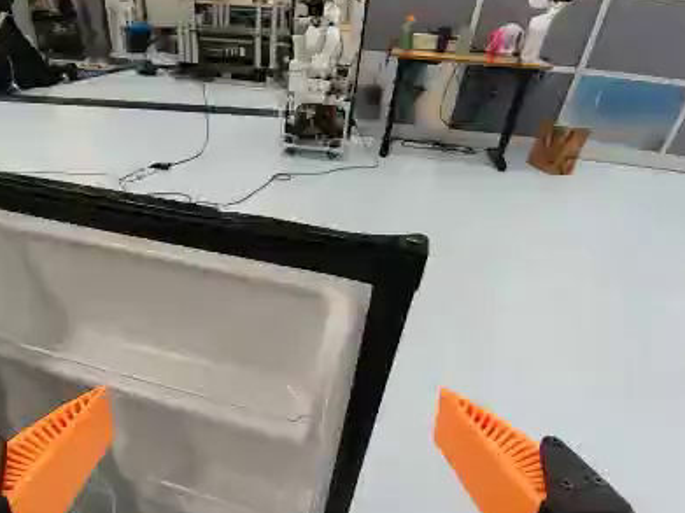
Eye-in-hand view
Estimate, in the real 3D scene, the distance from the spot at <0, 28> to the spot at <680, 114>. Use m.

6.33

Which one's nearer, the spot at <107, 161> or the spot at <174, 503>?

spot at <174, 503>

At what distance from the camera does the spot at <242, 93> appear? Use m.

5.31

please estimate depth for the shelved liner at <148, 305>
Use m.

0.40

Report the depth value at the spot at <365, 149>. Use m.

3.68

